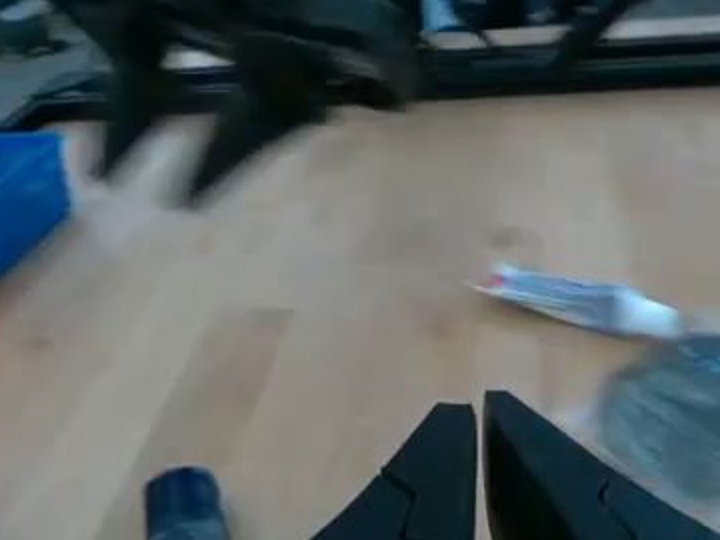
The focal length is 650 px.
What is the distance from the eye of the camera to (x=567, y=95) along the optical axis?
546 mm

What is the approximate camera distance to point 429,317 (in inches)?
13.60

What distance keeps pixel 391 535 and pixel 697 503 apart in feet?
0.711

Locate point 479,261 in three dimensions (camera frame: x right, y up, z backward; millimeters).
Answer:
(70, 5, -378)

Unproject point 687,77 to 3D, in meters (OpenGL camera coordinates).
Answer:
(0.268, 0.158, -0.517)

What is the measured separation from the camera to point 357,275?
0.387 m

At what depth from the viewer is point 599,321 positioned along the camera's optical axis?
311 mm

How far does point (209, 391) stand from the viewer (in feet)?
1.077

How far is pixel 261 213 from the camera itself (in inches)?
18.36

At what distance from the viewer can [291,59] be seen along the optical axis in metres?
0.268

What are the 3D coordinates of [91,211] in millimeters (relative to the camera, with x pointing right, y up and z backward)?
(-203, 44, -511)

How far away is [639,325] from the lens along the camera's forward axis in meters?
0.301

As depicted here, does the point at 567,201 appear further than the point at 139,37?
Yes

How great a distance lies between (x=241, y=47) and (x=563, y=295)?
18.9 cm

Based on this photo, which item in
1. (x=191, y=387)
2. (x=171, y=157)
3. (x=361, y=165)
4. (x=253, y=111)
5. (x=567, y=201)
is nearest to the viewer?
(x=253, y=111)

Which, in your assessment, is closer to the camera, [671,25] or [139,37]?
[139,37]

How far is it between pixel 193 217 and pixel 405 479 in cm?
42.7

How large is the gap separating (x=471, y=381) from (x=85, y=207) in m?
0.355

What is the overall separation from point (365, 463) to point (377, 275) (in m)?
0.135

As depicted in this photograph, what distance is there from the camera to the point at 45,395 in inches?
13.68

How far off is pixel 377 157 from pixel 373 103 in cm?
21.2

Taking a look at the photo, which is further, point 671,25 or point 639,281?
point 671,25

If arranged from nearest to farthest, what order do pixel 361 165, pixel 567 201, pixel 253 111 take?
pixel 253 111 → pixel 567 201 → pixel 361 165
